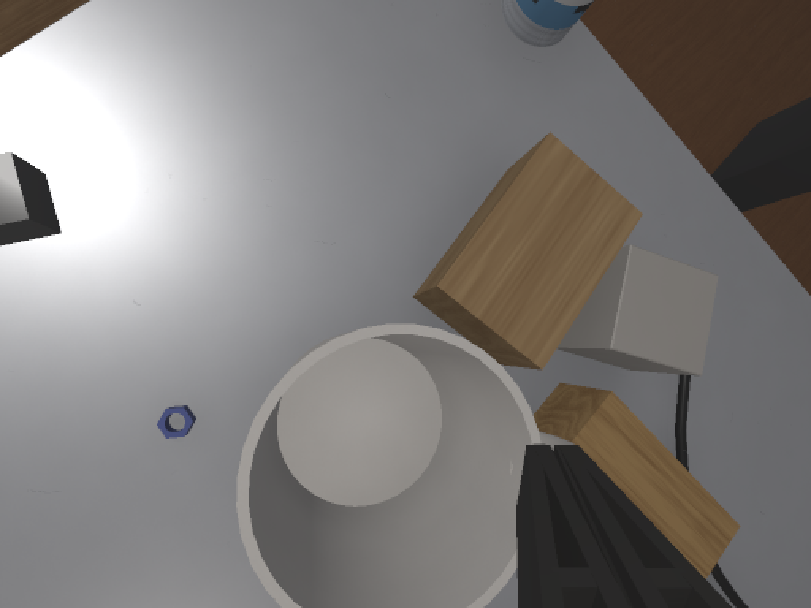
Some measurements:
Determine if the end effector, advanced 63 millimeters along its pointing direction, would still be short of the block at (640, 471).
Yes
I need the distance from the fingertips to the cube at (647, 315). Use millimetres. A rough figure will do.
142 millimeters
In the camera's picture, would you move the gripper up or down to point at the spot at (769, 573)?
Down
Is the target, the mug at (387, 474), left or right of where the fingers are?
Left
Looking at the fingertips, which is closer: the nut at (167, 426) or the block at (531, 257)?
The block
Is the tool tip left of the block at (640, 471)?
Yes
